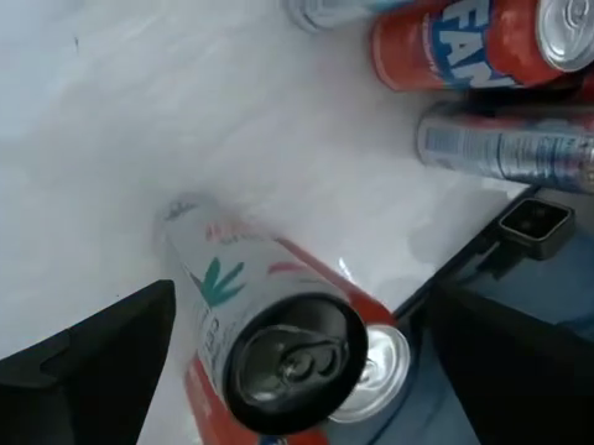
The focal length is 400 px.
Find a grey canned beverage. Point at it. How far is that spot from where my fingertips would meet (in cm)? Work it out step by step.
Where the fingertips would meet: pixel (298, 296), depth ~ 11.0 cm
Grey canned beverage: pixel (280, 334), depth ~ 13.2 cm
Forward = object depth - fingertip depth = 13.2 - 11.0 = 2.2 cm
Right of the fingertips ~ -0.4 cm
Down from the fingertips ~ 1.6 cm
Distance = sqrt(forward**2 + right**2 + down**2) = sqrt(2.2**2 + (-0.4)**2 + 1.6**2) = 2.7 cm
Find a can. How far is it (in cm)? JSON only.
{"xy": [486, 43], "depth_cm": 19.7}
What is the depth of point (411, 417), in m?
0.480
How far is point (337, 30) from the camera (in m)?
0.271
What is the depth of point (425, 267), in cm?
36.8
